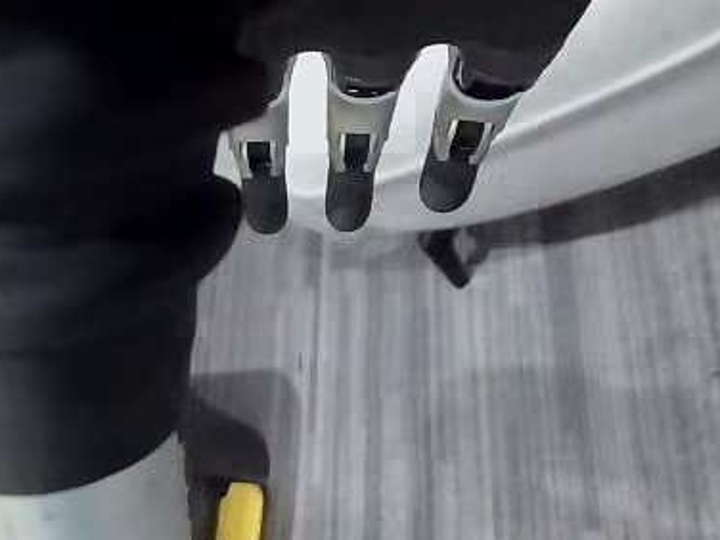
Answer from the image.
(1) From where this photo was taken, how far away is point x=351, y=152?
Solution: 6.1 inches.
(2) Could you tell me how far apart point x=437, y=498 and point x=546, y=313 really are?
Solution: 10.1 inches.
(3) Give me the depth of point x=546, y=313.
Solution: 27.9 inches.
(4) Is the distance from the camera to point x=288, y=27 smaller than the distance from the camera to point x=604, y=221?
Solution: Yes.
(5) Depth estimate for point x=590, y=481, please.
Solution: 24.2 inches.
(6) How far into the scene is point x=437, y=498, counting from the camera?
Solution: 27.7 inches.
(7) Depth to point x=634, y=73, please.
Solution: 14.2 inches.
